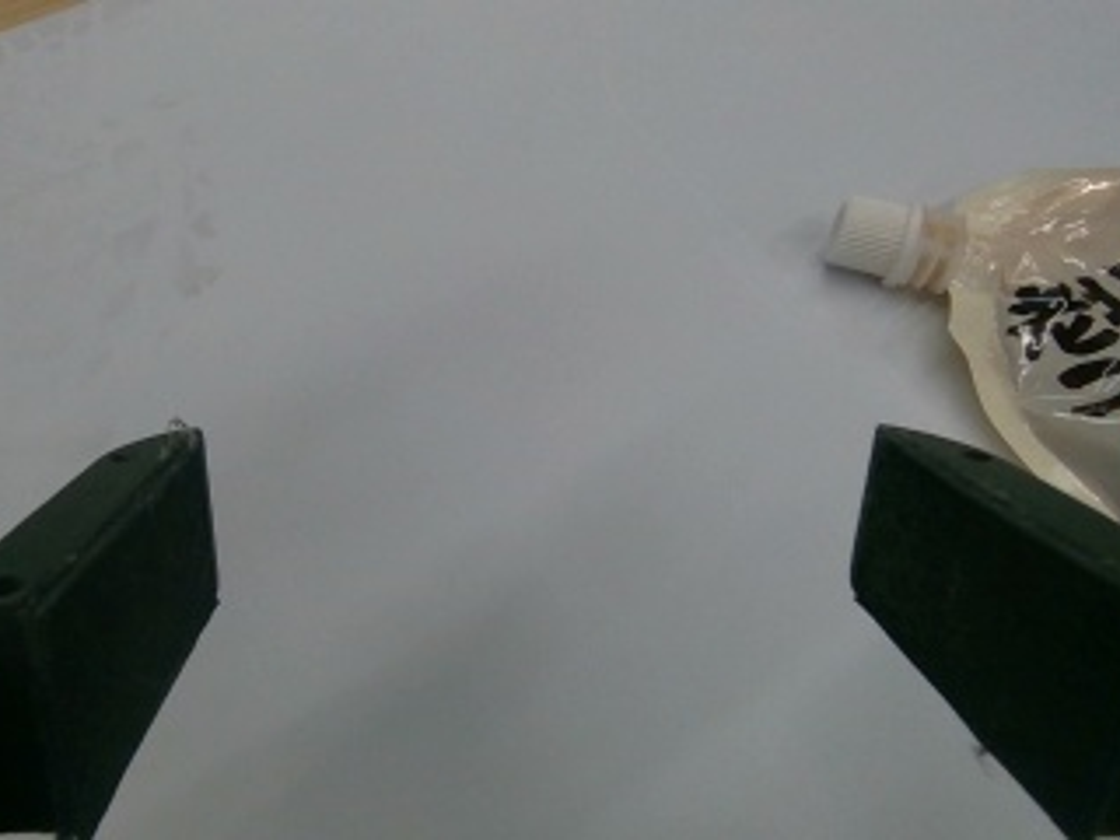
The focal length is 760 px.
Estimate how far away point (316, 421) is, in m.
0.181
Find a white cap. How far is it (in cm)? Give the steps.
Location: (876, 225)
Opposite edges: (867, 271), (888, 201)
Span in pixels = sqrt((888 - 867)^2 + (271 - 201)^2) = 73 px
True span ≈ 1.7 cm
Distance from the camera = focal length * true span / span in pixels = 760 * 1.7 / 73 = 17.7 cm
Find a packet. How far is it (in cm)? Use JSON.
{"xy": [1055, 253], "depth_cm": 17.7}
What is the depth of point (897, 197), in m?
0.206
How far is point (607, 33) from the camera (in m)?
0.262
